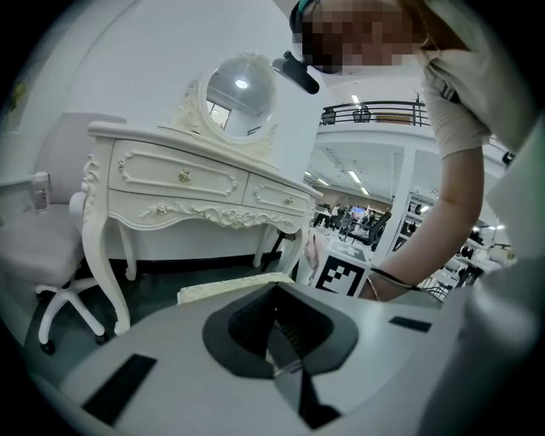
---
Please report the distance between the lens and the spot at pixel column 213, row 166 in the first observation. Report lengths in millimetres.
331
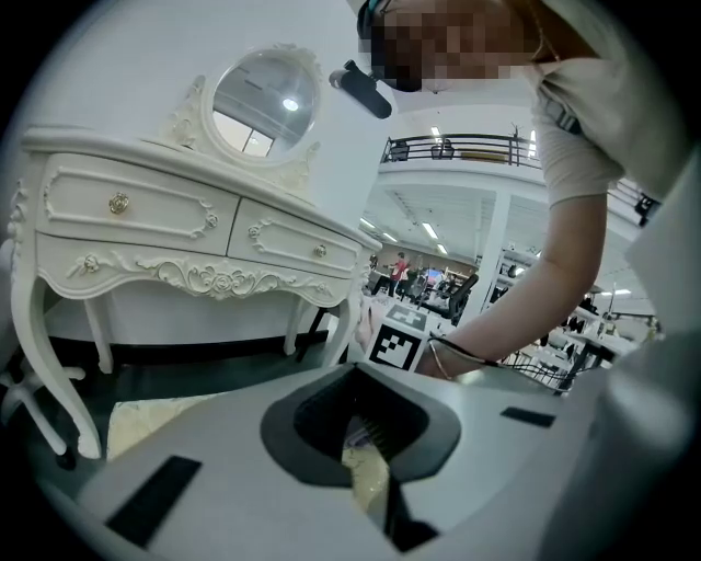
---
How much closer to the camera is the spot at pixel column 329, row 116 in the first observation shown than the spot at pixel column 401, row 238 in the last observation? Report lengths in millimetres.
2590
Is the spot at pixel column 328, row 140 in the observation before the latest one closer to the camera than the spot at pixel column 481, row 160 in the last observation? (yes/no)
no
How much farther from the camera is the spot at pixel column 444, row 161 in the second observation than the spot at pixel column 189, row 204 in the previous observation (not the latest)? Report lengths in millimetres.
1889
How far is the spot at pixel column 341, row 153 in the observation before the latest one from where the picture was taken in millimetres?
3352
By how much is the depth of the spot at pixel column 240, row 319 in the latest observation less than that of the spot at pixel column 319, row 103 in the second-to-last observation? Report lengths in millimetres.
315
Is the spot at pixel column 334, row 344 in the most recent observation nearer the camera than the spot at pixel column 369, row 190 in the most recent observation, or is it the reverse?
spot at pixel column 334, row 344 in the most recent observation
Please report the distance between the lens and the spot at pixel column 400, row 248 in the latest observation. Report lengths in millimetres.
5727
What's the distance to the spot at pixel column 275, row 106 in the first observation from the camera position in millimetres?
755
